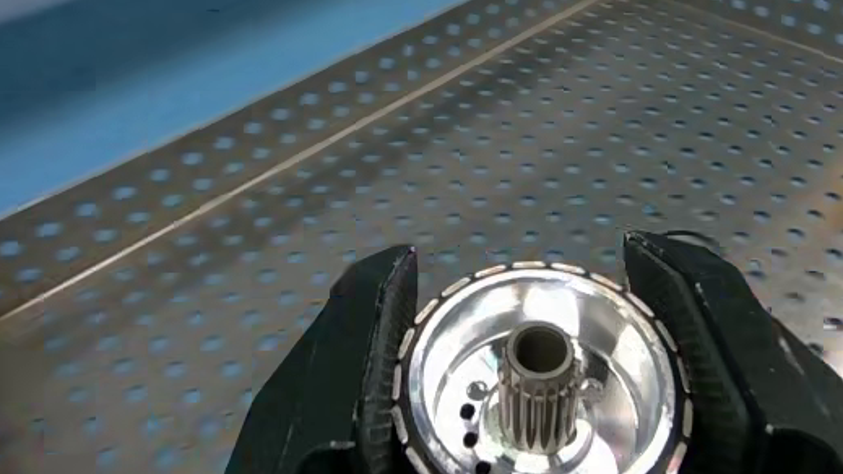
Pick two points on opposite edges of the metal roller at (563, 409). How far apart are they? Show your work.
Physical span: about 3.5 cm
Edge pixels: (393, 409), (691, 409)
Apparent span = 691 - 393 = 298 px
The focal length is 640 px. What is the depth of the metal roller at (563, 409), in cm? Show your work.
Depth = focal length * physical span / apparent span = 640 * 3.5 / 298 = 7.5 cm
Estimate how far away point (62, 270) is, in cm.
25.1
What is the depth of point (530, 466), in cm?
7.7
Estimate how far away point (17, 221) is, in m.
0.241
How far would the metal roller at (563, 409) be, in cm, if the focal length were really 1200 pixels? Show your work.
Depth = focal length * physical span / apparent span = 1200 * 3.5 / 298 = 14.1 cm
